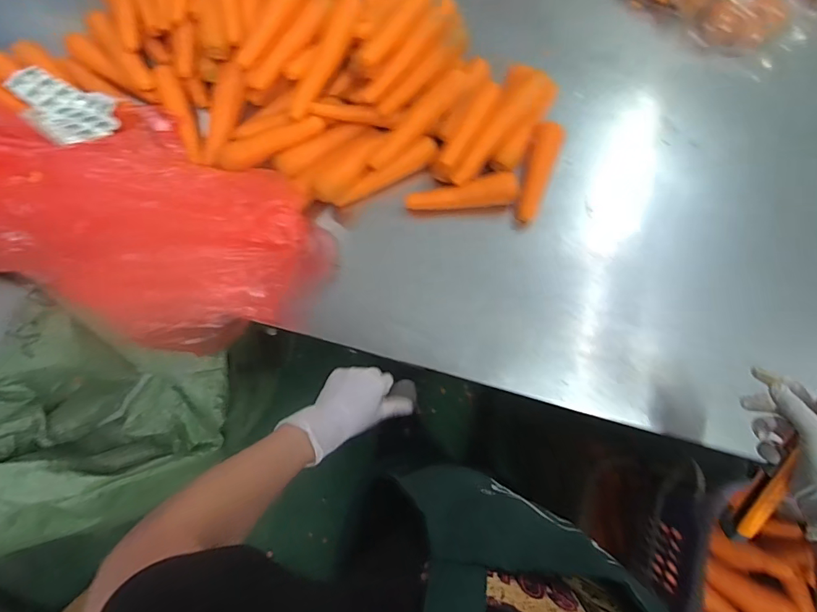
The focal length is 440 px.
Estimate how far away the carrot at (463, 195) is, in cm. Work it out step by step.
Edge pixels: (404, 199), (520, 187)
Actual size: about 16.7 cm
Apparent size = sqrt((520 - 404)^2 + (199 - 187)^2) = 117 px
Depth = focal length * actual size / apparent size = 440 * 16.7 / 117 = 62.8 cm
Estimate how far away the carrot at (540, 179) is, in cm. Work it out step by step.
Edge pixels: (554, 122), (518, 223)
Actual size: about 15.7 cm
Apparent size = sqrt((554 - 518)^2 + (223 - 122)^2) = 107 px
Depth = focal length * actual size / apparent size = 440 * 15.7 / 107 = 64.6 cm
